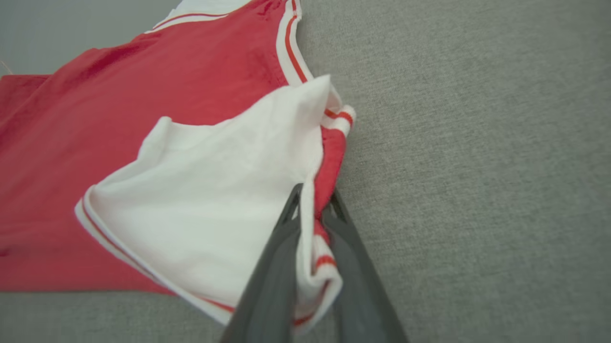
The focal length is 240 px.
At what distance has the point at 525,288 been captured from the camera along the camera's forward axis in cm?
8.3

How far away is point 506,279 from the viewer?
0.281 feet

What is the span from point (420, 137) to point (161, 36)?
0.871ft

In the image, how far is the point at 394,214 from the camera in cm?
10.6

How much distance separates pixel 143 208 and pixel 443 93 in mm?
176

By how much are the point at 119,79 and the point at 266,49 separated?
0.492 feet

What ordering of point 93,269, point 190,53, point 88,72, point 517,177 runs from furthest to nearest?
point 88,72, point 190,53, point 93,269, point 517,177

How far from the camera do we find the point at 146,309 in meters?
0.113

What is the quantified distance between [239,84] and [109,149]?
106 millimetres

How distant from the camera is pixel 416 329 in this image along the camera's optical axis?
8.6cm

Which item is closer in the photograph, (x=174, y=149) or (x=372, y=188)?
(x=372, y=188)

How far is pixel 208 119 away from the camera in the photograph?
0.510 feet

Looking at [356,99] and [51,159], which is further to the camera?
[51,159]

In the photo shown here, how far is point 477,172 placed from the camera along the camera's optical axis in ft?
0.344

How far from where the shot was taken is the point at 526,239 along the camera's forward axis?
0.089 meters

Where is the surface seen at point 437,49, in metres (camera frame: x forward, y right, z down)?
(0.145, 0.083, -0.076)

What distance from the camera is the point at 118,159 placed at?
6.26 inches

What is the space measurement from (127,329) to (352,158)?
0.142 meters

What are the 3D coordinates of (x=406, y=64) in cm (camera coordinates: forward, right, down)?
(14.5, 6.2, -6.6)

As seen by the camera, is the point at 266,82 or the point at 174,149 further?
the point at 266,82

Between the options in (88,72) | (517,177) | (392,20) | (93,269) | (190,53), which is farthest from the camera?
(88,72)

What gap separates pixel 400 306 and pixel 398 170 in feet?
0.193

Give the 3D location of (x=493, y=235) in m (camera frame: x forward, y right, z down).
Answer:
(0.093, 0.076, 0.026)
